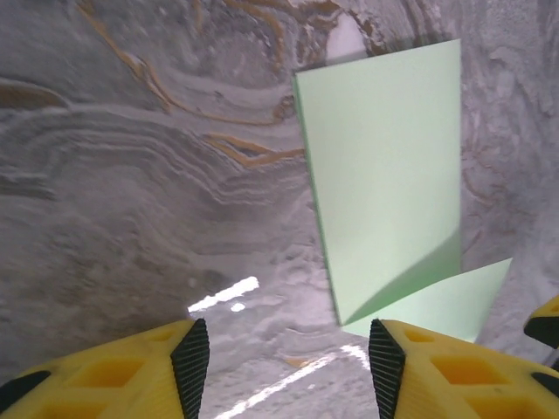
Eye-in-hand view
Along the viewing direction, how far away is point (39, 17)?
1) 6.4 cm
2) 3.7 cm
1
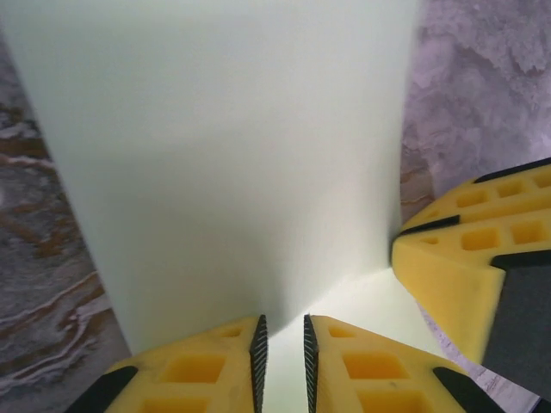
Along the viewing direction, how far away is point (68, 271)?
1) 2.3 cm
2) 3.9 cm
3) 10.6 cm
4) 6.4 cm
4
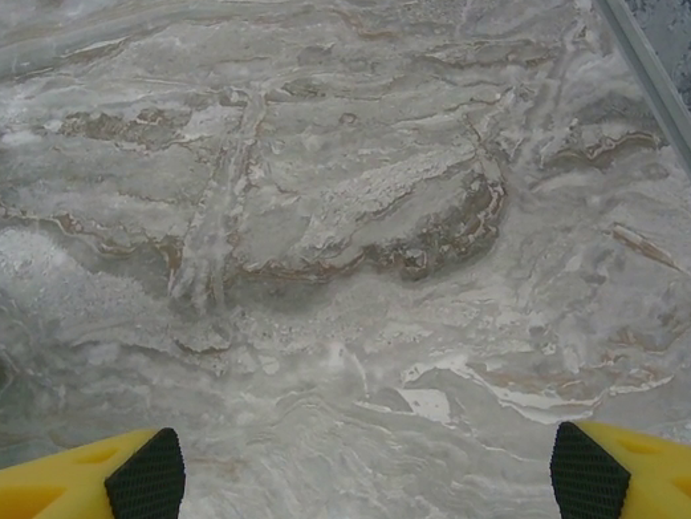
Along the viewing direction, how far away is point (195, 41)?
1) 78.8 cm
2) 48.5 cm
2
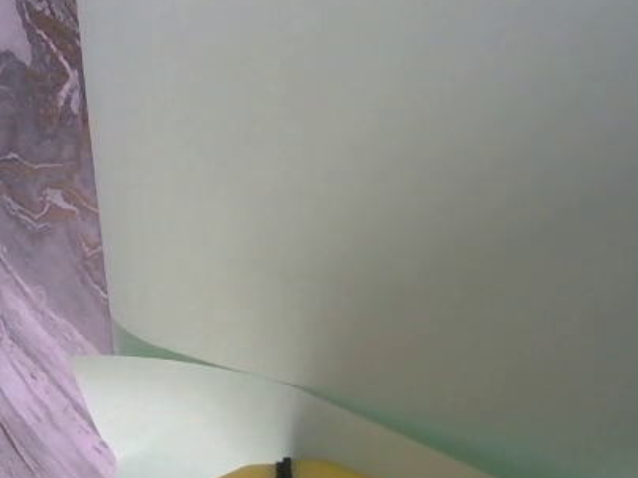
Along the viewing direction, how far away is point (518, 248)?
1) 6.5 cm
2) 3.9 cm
1
